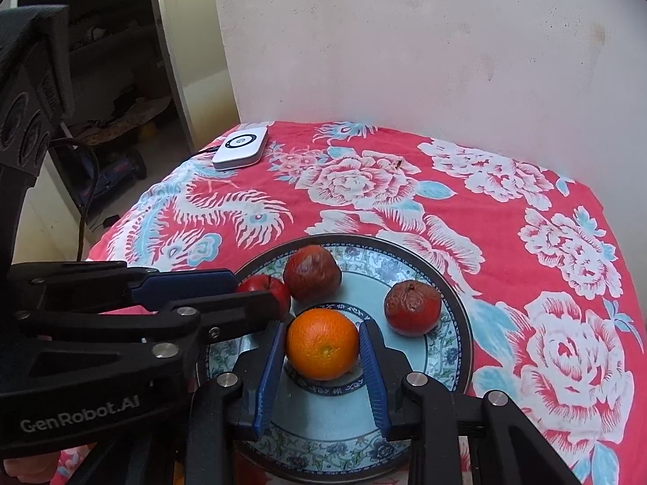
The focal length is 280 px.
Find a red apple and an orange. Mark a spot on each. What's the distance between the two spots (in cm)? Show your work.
Red apple: pixel (413, 304), depth ≈ 12.5 cm
Orange: pixel (322, 339), depth ≈ 11.2 cm
Offset across the image ≈ 4.5 cm
Depth offset = 12.5 - 11.2 = 1.3 cm
Straight-line distance = sqrt(offset across the image^2 + depth offset^2) = sqrt(4.5^2 + 1.3^2) = 4.7 cm
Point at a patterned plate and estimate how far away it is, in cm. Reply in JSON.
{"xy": [322, 437], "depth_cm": 10.9}
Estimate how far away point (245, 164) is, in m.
0.295
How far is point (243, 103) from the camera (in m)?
0.380
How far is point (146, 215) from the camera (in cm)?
25.9
